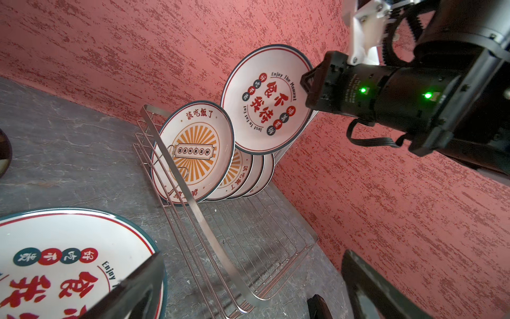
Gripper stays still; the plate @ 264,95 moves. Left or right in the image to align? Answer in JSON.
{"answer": "left"}
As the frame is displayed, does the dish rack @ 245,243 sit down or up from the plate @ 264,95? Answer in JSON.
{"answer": "down"}
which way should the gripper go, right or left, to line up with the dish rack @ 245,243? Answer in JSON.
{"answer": "left"}
